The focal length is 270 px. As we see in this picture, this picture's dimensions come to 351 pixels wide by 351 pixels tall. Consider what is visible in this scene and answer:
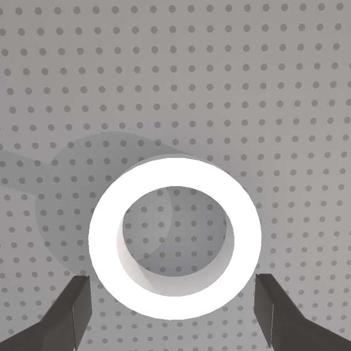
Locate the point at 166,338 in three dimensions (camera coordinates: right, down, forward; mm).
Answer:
(-7, 129, 214)

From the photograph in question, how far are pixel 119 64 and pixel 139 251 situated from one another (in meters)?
0.13

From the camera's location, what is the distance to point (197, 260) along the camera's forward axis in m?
0.20

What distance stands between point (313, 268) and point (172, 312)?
11.2 centimetres

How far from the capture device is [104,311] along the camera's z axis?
0.21 m

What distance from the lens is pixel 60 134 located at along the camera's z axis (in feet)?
0.60

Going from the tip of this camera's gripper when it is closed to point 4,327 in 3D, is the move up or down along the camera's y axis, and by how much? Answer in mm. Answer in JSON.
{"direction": "down", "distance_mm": 59}

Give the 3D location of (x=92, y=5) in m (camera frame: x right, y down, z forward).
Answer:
(-0.052, -0.106, 0.167)

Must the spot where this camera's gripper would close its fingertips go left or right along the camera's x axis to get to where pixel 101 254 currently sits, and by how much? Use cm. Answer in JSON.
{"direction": "left", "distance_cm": 4.6}

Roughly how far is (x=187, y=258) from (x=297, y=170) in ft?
0.34

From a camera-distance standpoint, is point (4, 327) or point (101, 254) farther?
point (4, 327)

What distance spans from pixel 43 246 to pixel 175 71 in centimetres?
15.4

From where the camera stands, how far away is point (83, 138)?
0.18 metres

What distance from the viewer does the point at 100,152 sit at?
0.18 meters

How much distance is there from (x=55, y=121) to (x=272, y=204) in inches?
6.36

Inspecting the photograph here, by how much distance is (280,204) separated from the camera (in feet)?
0.64

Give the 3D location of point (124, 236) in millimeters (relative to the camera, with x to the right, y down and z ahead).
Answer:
(-37, 45, 197)

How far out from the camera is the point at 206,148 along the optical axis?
0.611 ft

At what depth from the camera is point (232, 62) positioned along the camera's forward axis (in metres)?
0.18

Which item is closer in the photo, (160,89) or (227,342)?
(160,89)

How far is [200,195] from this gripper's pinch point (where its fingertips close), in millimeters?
78

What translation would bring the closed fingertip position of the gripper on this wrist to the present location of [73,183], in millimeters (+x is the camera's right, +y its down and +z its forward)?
(-70, -51, 59)

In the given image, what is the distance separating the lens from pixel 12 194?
188 mm

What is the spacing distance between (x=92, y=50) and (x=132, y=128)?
2.15 inches
